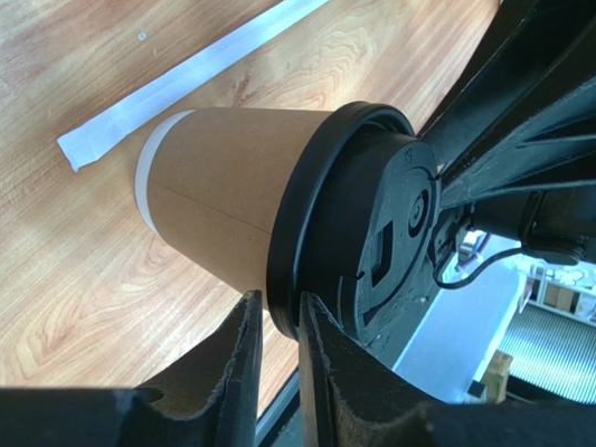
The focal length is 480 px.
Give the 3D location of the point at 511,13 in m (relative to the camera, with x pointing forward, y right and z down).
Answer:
(0.185, 0.080, -0.078)

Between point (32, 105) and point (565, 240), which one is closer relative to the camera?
point (32, 105)

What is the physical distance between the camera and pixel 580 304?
4.121 metres

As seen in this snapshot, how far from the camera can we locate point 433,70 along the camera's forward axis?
0.398 meters

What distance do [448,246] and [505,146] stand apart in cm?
34.8

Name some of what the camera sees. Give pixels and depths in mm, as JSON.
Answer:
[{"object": "tan paper cup", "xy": [230, 197], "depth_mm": 161}, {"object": "black lid", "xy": [359, 218], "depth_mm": 140}, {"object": "thin white wrapped straw", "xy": [213, 56], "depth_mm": 214}]

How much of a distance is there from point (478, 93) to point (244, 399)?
0.524ft

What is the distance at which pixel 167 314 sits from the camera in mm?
236

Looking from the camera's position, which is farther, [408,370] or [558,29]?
[408,370]

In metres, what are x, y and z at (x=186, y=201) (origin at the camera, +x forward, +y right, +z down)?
(0.177, -0.041, -0.008)

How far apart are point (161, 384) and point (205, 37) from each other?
0.171 meters

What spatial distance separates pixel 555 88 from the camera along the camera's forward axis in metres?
0.167

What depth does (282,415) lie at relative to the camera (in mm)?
362

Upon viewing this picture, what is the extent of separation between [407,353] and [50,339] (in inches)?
16.52

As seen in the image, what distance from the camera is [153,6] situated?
18.6 cm

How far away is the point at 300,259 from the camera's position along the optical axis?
5.67 inches

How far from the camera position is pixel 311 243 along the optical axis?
144 millimetres

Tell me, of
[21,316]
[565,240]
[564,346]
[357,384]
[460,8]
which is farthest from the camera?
[564,346]
